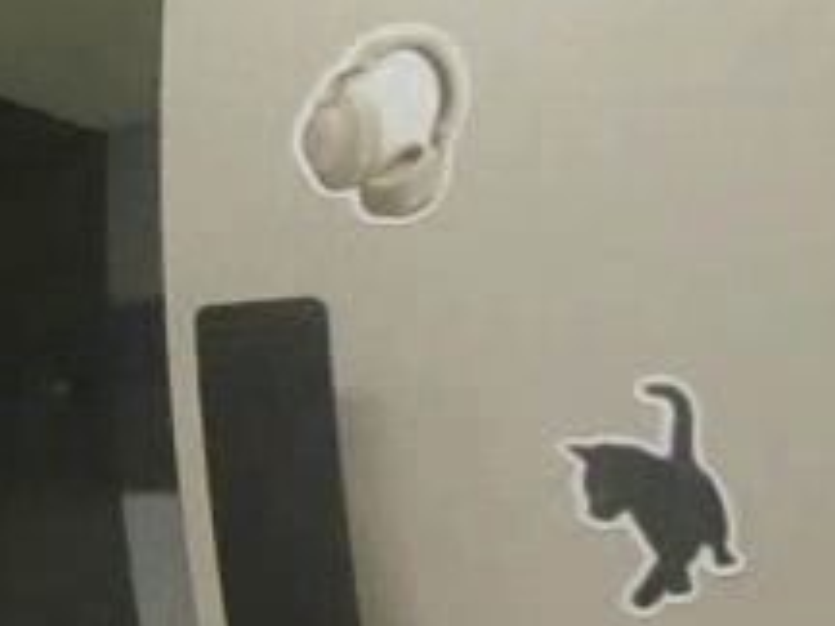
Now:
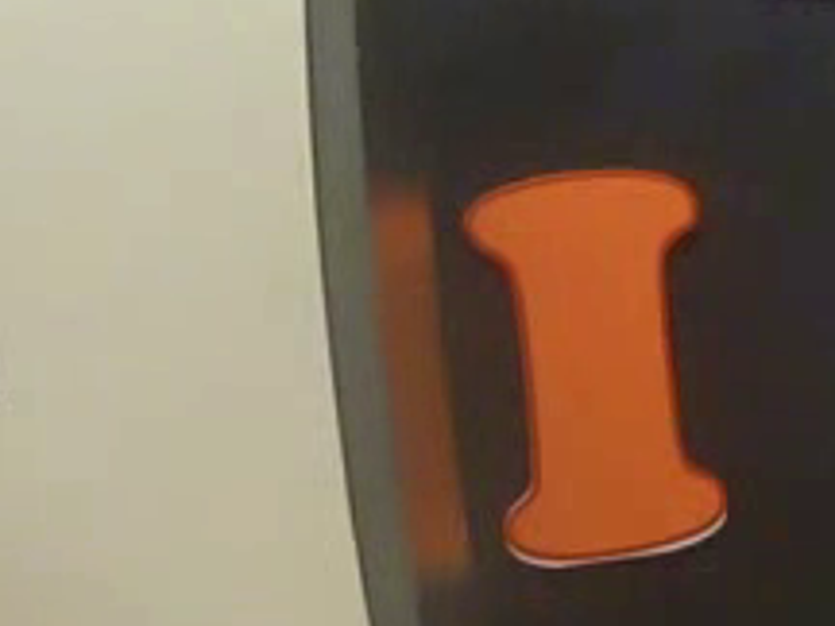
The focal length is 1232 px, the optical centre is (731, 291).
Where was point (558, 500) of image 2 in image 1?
out of view
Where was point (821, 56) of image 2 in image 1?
out of view
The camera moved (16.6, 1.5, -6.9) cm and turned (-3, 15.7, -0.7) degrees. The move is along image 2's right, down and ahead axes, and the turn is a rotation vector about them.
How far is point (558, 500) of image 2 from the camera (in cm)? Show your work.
In image 1: out of view, so can't triangulate
Depth by eye ≈ 89.9 cm
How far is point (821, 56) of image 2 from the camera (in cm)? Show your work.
In image 1: out of view, so can't triangulate
Depth by eye ≈ 96.5 cm
